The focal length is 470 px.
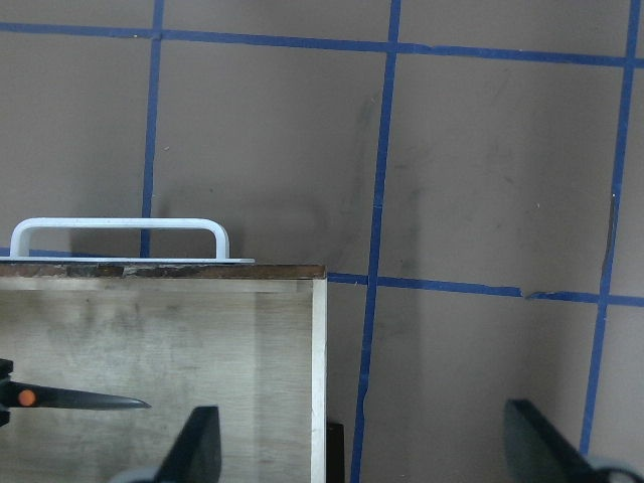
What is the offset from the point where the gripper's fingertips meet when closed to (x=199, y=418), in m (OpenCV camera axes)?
(-0.048, -0.008, -0.025)

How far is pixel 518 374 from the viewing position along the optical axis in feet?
1.614

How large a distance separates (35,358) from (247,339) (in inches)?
7.06

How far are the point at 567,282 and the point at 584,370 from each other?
9.6cm

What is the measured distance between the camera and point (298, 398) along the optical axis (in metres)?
0.385

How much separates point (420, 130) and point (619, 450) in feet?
1.316

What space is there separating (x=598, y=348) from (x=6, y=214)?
65.0 centimetres

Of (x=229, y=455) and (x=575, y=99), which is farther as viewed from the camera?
(x=575, y=99)

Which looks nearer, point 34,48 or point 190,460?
point 190,460

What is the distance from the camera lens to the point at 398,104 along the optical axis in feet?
1.572

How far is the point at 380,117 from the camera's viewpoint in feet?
1.577

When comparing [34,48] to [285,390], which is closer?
[285,390]

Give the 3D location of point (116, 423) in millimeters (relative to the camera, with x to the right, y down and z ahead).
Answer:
(-177, 154, 387)

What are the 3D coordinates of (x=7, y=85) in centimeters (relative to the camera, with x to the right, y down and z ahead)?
(-34.3, -16.5, 49.4)

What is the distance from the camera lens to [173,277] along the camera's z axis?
1.063 ft

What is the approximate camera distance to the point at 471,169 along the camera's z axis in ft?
1.576

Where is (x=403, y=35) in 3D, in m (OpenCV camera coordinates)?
(0.077, -0.207, 0.475)

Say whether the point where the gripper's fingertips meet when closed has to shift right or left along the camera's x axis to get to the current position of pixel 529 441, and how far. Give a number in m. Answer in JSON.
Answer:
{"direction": "right", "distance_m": 0.044}

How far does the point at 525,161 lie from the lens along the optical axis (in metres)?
0.478

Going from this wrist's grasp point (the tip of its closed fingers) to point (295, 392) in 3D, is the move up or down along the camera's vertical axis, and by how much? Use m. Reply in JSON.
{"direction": "down", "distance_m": 0.068}

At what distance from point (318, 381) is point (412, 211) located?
0.714 ft

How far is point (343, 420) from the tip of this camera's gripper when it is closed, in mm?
369

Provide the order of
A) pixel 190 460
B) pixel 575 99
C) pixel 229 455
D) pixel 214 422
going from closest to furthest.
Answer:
pixel 190 460 < pixel 214 422 < pixel 229 455 < pixel 575 99

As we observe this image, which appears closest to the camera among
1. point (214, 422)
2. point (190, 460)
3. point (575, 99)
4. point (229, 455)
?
point (190, 460)

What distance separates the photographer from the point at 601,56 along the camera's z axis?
0.467m

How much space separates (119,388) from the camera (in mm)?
389

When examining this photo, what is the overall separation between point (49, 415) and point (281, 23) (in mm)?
424
